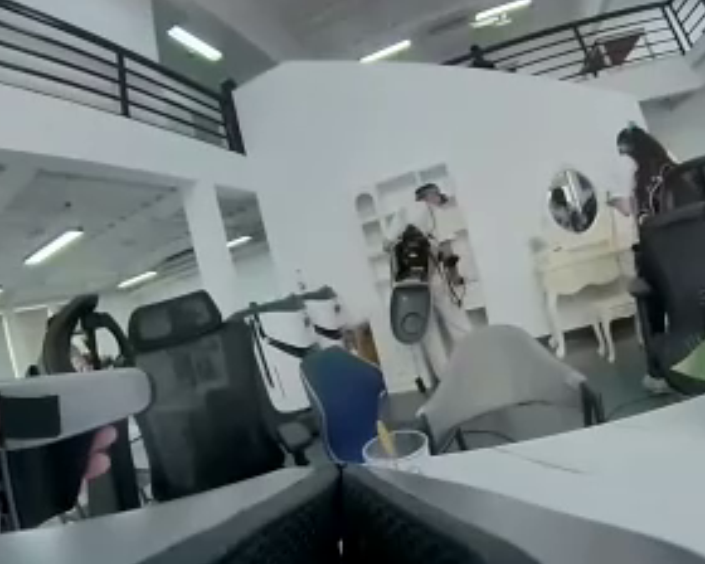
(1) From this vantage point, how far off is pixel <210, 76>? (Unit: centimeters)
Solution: 543.6 centimeters from the camera.
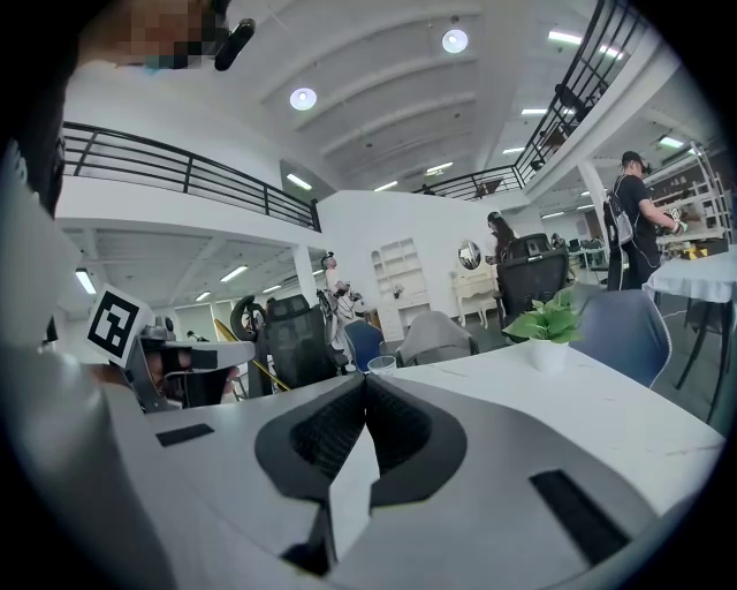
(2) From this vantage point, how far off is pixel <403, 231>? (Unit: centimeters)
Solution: 331.2 centimeters from the camera.
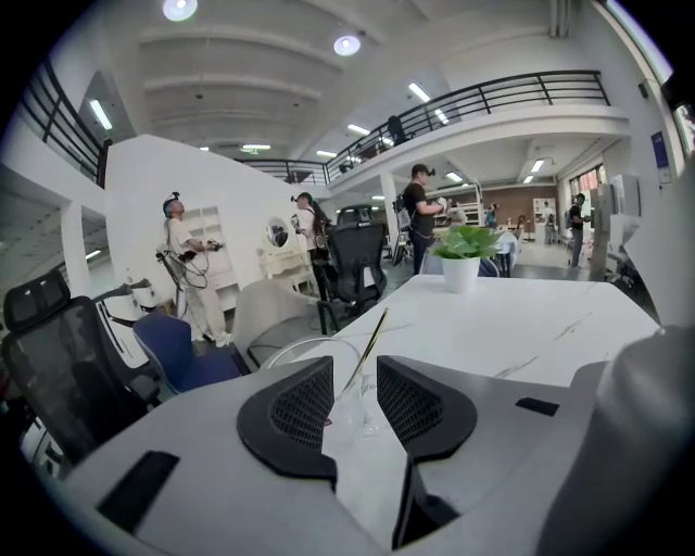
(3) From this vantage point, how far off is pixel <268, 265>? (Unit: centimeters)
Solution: 256.9 centimeters from the camera.
